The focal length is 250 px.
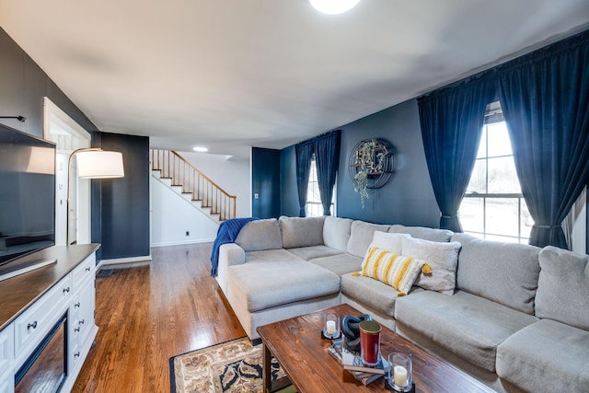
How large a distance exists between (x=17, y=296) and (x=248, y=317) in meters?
1.44

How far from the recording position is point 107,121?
3701mm

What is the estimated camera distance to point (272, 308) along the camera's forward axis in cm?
220

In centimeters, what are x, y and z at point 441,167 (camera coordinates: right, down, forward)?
(149, -30, 258)

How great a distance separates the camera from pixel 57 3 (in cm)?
145

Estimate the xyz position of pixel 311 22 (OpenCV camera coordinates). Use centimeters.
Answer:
(11, -111, 162)

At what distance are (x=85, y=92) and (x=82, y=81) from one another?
318mm

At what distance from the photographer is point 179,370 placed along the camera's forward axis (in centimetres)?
182

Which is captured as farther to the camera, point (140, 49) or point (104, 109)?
point (104, 109)

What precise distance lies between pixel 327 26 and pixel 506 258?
204 cm

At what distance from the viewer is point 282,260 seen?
290cm

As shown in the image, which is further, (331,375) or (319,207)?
(319,207)

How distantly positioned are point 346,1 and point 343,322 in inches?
68.4

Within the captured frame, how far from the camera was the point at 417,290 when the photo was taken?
2.09 m

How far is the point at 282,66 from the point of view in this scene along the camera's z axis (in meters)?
2.18

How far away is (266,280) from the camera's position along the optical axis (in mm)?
2270

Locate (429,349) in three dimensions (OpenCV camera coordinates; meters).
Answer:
(0.93, 1.05, 1.75)

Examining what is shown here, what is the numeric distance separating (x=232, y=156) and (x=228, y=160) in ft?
1.87

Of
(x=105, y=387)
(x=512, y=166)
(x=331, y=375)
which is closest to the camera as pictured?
(x=331, y=375)

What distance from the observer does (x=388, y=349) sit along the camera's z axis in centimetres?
135

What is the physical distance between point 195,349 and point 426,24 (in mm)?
2917

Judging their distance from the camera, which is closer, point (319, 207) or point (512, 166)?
point (512, 166)

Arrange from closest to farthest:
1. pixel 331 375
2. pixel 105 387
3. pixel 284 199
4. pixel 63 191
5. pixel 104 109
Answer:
pixel 331 375
pixel 105 387
pixel 104 109
pixel 63 191
pixel 284 199
